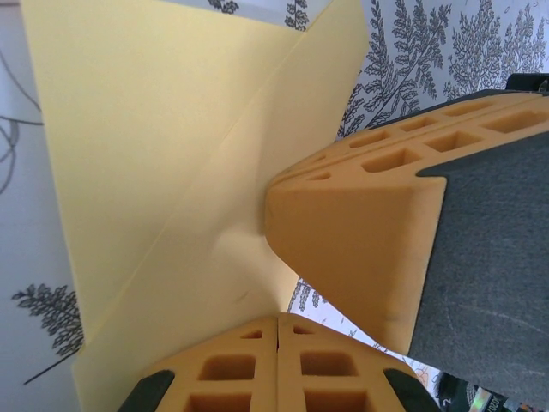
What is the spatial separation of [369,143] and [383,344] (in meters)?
0.05

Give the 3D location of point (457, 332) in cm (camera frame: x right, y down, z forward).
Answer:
(3.3, 2.3, 6.0)

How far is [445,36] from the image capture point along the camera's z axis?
12.8 centimetres

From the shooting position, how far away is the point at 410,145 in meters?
0.07

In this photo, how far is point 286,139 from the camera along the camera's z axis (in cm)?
8.5

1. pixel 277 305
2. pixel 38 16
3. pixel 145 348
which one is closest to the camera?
pixel 38 16

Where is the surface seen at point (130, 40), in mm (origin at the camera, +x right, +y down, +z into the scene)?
(-24, -28, 57)

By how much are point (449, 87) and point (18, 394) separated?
0.16 m

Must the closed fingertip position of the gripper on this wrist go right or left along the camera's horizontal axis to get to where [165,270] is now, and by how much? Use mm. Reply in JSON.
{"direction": "left", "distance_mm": 24}

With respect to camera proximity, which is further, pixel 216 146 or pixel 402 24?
pixel 402 24

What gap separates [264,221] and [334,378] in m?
0.04

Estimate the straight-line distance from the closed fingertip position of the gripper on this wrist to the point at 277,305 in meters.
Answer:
0.007

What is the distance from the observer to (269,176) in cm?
8.3

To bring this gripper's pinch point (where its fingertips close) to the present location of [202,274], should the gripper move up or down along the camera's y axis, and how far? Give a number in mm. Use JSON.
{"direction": "up", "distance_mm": 20}

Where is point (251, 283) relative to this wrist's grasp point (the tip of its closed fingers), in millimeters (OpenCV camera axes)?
(-7, -15, -7)

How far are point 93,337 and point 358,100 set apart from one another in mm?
90

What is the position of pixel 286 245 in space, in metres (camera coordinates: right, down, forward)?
(0.004, 0.009, 0.077)

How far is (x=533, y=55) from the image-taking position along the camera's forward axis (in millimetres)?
203

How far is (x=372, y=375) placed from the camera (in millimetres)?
61

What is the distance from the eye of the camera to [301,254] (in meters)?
0.07

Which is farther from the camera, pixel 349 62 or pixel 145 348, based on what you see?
pixel 349 62

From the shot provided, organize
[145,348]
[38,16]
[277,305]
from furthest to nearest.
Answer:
[277,305]
[145,348]
[38,16]

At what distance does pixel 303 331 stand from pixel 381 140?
50 mm

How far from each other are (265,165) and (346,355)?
4.6 cm

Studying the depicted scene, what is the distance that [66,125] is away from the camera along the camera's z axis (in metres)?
0.05

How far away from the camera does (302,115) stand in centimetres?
8.7

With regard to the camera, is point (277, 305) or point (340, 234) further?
point (277, 305)
